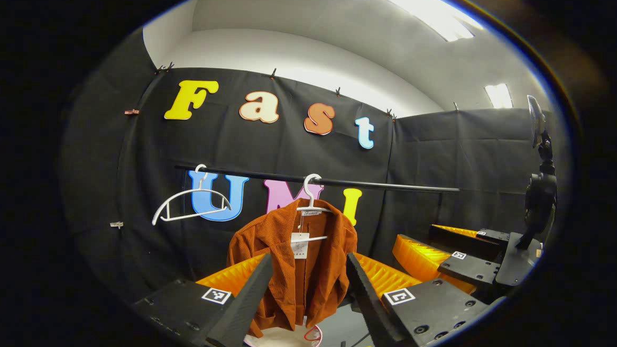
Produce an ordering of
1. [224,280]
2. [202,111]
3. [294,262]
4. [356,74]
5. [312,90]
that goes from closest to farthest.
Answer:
[224,280], [294,262], [202,111], [312,90], [356,74]

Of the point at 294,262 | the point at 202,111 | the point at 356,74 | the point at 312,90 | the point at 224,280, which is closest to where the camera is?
the point at 224,280

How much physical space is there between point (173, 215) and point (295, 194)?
73.4 cm

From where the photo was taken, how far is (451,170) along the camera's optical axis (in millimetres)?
792

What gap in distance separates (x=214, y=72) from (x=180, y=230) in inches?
44.87

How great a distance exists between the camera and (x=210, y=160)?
793mm

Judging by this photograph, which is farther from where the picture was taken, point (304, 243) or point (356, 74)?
point (356, 74)

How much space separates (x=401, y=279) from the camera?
0.080 meters

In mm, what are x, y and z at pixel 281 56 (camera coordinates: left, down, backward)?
(279, -1332, -1300)

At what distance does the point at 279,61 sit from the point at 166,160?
1.396 m

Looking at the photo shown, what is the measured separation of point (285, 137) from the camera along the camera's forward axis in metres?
0.962

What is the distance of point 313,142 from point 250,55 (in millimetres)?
1260

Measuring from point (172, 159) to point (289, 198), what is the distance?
2.394 feet

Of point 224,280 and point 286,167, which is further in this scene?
point 286,167

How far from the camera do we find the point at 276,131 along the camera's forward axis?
94.4cm

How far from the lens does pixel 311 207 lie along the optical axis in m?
0.414

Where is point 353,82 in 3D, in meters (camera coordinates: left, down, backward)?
(-0.484, -1.113, -1.534)

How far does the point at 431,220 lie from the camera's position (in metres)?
0.792

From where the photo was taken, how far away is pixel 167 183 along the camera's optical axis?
0.691 meters

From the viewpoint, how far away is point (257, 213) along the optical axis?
0.864 metres

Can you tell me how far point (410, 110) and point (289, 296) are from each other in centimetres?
230.3

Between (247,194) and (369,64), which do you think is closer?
(247,194)

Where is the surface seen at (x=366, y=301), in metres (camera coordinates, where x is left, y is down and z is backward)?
(-0.034, 0.086, -0.069)
